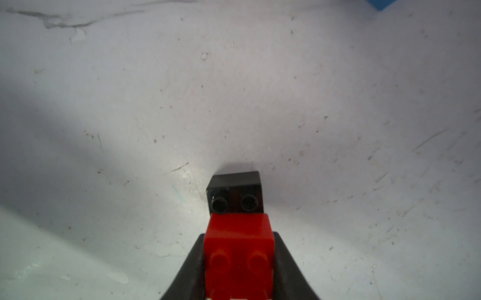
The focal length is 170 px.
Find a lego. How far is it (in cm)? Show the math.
Pixel: (239, 235)
Opposite edges: (205, 256), (273, 256)
Size in pixels = 273 - 205 = 68 px
Actual size: about 3.1 cm
Distance from the camera = focal length * actual size / size in pixels = 170 * 3.1 / 68 = 7.8 cm
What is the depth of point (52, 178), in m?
0.118
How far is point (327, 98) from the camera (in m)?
0.099
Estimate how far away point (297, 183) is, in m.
0.111
